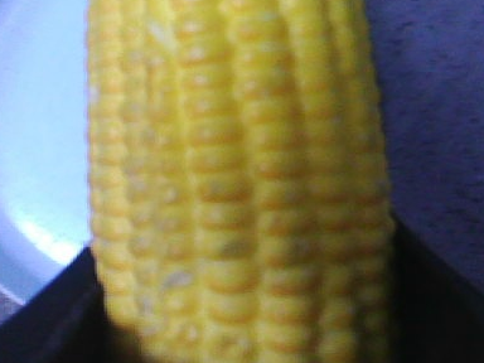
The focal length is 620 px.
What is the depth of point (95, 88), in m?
0.093
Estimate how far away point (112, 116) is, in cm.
8.8
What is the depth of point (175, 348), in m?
0.078
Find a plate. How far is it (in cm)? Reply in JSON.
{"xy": [1, 119], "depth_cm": 27.7}
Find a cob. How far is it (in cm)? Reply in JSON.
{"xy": [242, 222], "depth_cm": 7.7}
